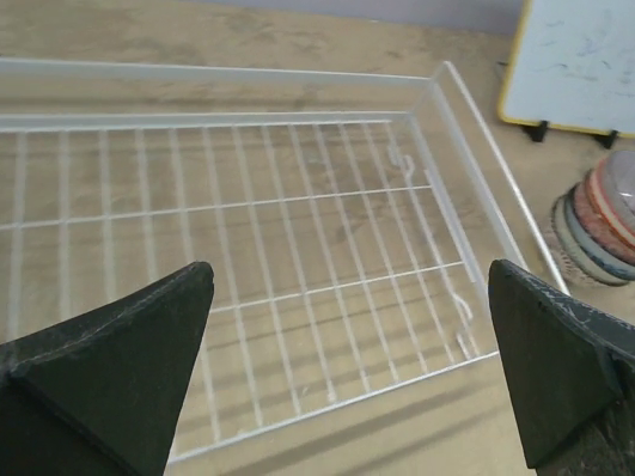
### Is the dish rack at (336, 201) sitting left or right of the fingertips? Answer in JSON.
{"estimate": "left"}

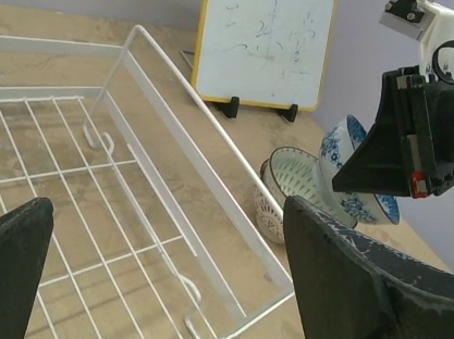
### Is the rack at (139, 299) sitting left or right of the fingertips? Answer in JSON.
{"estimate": "left"}

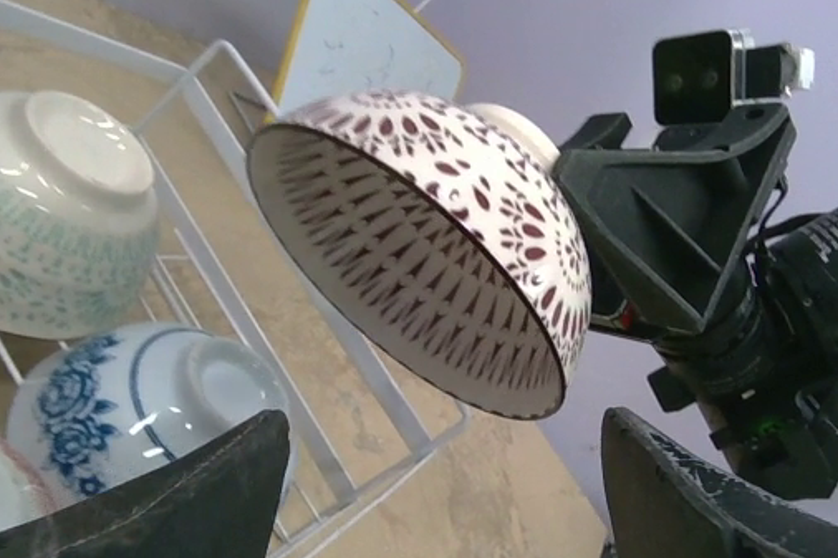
### Is the green-patterned bowl at (48, 201) sitting left or right of the fingertips? Answer in JSON.
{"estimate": "left"}

